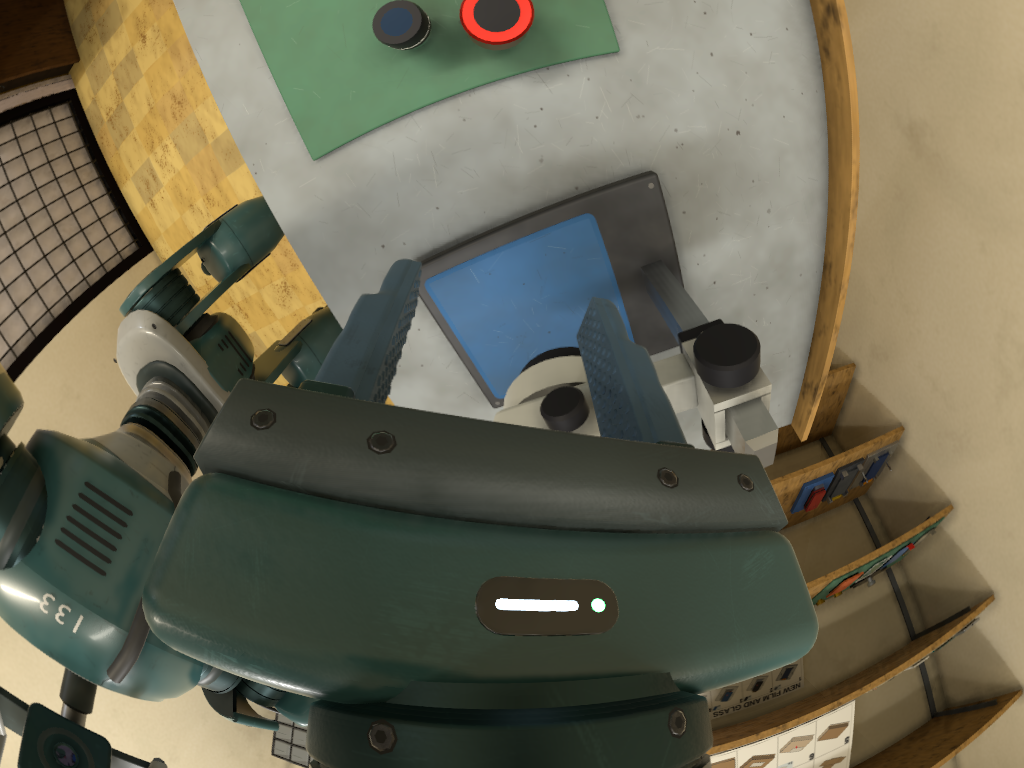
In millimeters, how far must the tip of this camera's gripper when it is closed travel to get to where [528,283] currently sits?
226

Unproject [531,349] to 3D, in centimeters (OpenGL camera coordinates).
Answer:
(2.1, 3.6, -41.7)

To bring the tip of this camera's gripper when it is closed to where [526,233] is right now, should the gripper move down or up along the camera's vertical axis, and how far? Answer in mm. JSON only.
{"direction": "up", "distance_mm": 101}

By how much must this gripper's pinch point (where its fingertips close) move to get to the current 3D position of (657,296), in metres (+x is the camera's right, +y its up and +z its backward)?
(0.130, 0.044, -0.176)

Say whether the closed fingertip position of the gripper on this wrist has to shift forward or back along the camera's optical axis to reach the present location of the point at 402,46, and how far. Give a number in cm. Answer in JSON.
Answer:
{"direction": "forward", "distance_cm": 4.7}

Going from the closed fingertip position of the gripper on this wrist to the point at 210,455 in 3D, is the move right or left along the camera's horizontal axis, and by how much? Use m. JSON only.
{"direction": "left", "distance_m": 0.043}

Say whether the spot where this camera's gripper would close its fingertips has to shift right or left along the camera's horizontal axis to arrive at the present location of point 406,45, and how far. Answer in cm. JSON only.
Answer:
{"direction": "left", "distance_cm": 6.9}

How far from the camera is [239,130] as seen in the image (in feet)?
0.84

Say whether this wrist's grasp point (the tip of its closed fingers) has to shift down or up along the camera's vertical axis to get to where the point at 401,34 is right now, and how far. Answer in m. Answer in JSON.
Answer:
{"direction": "up", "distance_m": 0.200}

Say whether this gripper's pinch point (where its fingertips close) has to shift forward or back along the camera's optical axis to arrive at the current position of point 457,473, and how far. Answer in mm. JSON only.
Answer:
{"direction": "back", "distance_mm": 91}

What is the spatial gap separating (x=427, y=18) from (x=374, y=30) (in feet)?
0.13

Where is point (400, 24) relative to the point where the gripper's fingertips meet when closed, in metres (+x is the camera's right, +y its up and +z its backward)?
(-0.071, 0.206, -0.029)

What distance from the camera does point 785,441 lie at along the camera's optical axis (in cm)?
135.3

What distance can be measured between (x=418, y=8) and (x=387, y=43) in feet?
0.11

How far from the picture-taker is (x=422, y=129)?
282mm

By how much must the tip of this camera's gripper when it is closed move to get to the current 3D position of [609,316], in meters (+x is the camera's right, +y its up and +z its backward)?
(0.038, -0.008, 0.012)

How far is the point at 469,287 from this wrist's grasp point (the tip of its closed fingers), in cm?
22.8

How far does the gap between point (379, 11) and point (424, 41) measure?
56 millimetres

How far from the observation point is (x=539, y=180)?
0.32m

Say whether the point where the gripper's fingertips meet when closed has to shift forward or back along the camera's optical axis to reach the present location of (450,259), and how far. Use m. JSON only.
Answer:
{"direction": "forward", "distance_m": 0.198}
